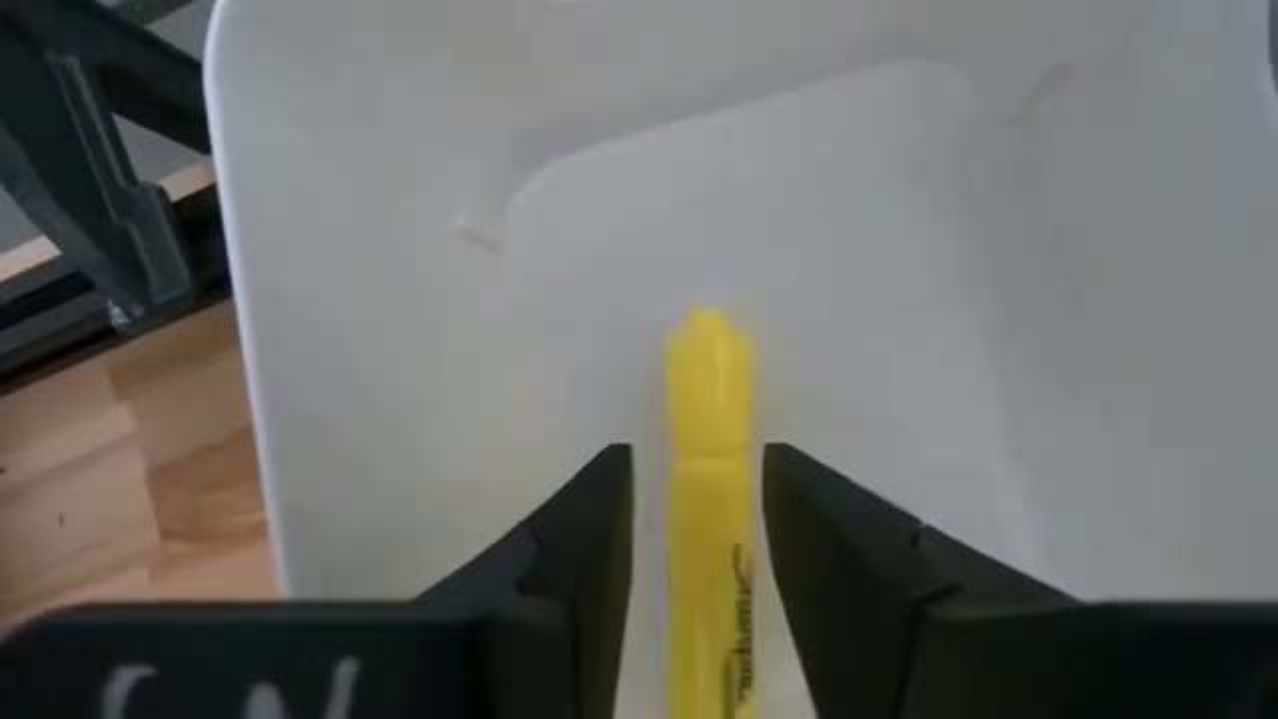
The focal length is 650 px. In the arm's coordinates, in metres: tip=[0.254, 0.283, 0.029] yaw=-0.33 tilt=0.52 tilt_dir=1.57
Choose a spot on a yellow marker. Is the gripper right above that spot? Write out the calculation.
Yellow marker: pixel (711, 460)
Spot straight below the gripper: (707, 477)
Offset right in the image ≈ 0.001 m
Offset up in the image ≈ 0.003 m
Image right, in the arm's axes = (cos(yaw), sin(yaw)) = (cos(-0.33), sin(-0.33)) = (0.946, -0.324)
Image up, in the arm's axes = (-sin(yaw), cos(yaw)) = (0.324, 0.946)
Move = offset right × image right + offset up × image up = 0.001 × (0.946, -0.324) + 0.003 × (0.324, 0.946) = (0.002, 0.003) m
Target = tip + move = (0.254, 0.283) + (0.002, 0.003) = (0.256, 0.286) m
Distance to move = √(0.002² + 0.003²) = 0.004 m
Lined up (within 0.02 m)? 0.004 < 0.02, so yes
